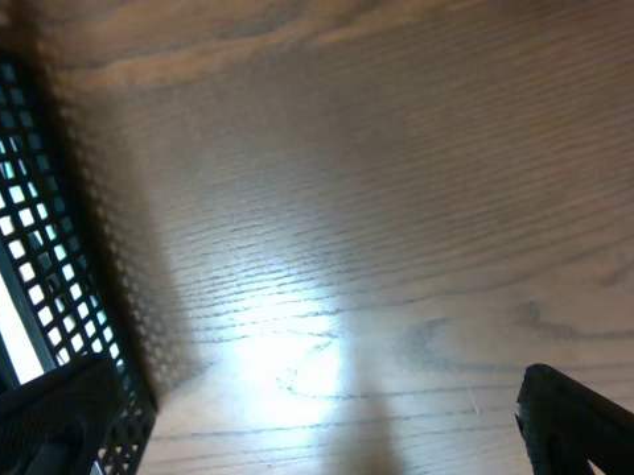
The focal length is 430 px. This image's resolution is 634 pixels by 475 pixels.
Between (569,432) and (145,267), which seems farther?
(145,267)

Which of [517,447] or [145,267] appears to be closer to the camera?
[145,267]

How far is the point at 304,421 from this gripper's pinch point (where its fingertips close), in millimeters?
239

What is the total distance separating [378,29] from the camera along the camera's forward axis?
23.1cm

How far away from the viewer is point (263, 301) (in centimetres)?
28.4

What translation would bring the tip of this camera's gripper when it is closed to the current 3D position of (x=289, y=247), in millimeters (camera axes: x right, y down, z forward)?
(-16, -28, 176)

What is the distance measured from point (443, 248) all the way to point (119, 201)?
0.204 m

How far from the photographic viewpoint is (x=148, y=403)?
30.5 cm

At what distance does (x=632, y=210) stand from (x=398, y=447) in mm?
222

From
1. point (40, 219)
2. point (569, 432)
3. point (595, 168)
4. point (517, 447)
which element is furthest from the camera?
point (517, 447)

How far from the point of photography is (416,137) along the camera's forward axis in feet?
0.811

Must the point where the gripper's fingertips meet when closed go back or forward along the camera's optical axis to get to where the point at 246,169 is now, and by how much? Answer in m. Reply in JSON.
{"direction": "forward", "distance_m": 0.162}

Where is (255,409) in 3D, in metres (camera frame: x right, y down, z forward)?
(-0.045, 0.125, 0.311)

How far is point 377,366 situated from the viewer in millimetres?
295

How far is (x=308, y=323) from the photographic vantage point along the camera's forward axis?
0.942ft

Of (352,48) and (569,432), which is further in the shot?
(352,48)

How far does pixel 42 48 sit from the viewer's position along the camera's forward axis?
0.241 metres

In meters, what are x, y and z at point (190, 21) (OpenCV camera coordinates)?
(-0.069, -0.119, 0.233)

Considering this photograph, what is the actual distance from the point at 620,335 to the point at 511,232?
0.344 feet

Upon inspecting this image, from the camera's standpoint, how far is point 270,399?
307mm

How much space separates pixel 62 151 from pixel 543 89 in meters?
0.282

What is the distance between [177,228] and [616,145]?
0.264 meters

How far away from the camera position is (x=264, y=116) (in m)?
0.247

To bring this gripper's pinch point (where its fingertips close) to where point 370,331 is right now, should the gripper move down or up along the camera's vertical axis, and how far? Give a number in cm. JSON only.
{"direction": "down", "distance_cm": 2.9}

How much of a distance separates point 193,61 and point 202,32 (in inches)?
0.64

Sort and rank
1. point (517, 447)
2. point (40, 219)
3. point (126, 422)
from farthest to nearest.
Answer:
point (517, 447)
point (126, 422)
point (40, 219)

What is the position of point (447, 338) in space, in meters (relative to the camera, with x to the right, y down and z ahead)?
(0.086, 0.067, 0.286)
